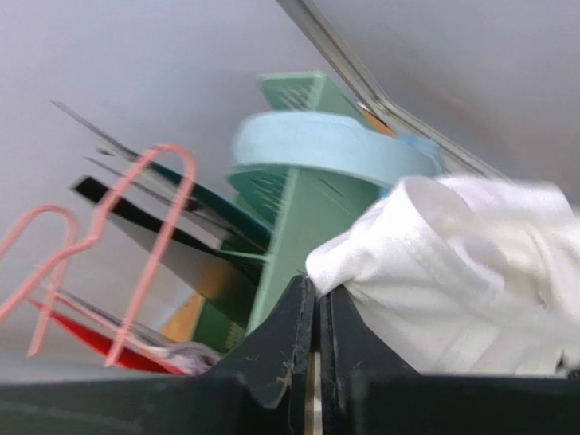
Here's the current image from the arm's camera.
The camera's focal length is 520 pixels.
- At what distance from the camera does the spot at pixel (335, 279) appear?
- about 5.3 inches
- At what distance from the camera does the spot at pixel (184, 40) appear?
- about 24.0 inches
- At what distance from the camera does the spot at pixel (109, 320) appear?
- about 15.1 inches
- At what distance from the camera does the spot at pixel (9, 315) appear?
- about 28.2 inches
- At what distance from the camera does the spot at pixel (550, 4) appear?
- about 11.9 inches
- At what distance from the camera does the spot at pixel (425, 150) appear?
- about 16.8 inches
